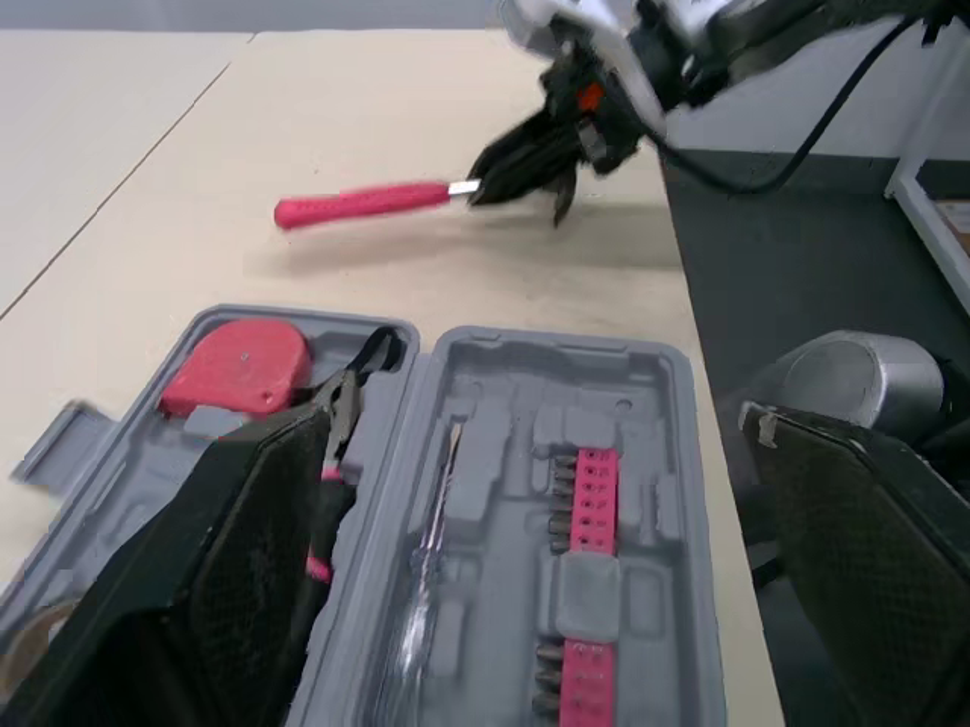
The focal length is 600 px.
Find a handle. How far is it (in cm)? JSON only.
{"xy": [294, 212], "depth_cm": 34.1}
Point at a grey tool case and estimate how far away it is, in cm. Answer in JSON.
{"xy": [534, 397], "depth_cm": 27.0}
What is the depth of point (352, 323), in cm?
29.7
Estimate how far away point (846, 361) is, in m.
0.365
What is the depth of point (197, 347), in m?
0.288
